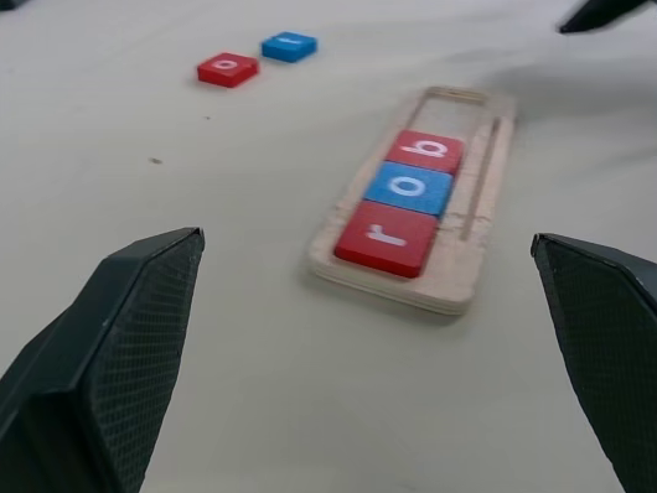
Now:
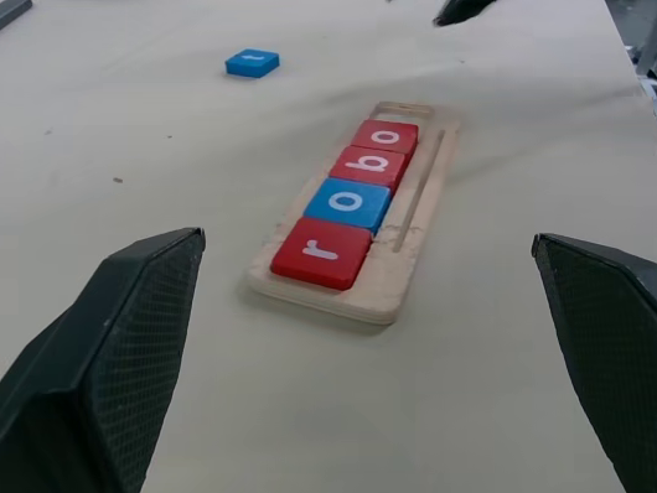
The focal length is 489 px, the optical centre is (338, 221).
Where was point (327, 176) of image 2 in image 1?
[384, 160]
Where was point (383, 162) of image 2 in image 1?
[441, 148]
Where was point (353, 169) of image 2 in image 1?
[411, 153]
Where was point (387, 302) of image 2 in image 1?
[459, 292]
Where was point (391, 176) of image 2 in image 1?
[450, 162]
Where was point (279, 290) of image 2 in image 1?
[343, 275]
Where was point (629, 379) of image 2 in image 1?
on the gripper
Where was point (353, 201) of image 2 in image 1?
[415, 186]
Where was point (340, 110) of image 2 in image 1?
[385, 94]
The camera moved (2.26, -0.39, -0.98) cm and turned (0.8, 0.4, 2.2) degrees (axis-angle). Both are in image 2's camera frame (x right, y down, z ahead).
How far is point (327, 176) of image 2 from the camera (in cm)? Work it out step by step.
In image 1: (384, 160)
Lens distortion: small
Corrected for the turn = (384, 160) rotated by (-0.8, -0.4, -2.2) degrees = (378, 165)
Shift in x = 378 - 327 = 51 px
Pixels from centre = 378 - 338 = 40 px
Depth = (focal length × move right - pixels from centre × move ahead) / shift = (489 × 2.26 - 40 × (-0.98)) / 51 = (1105.14 - (-39.2)) / 51 = 1144.34 / 51 = 22.4 cm
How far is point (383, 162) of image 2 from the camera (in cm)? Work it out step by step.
In image 1: (441, 148)
Lens distortion: small
Corrected for the turn = (441, 148) rotated by (-0.8, -0.4, -2.2) degrees = (434, 151)
Shift in x = 434 - 383 = 51 px
Pixels from centre = 434 - 338 = 96 px
Depth = (focal length × move right - pixels from centre × move ahead) / shift = (489 × 2.26 - 96 × (-0.98)) / 51 = (1105.14 - (-94.08)) / 51 = 1199.22 / 51 = 23.5 cm
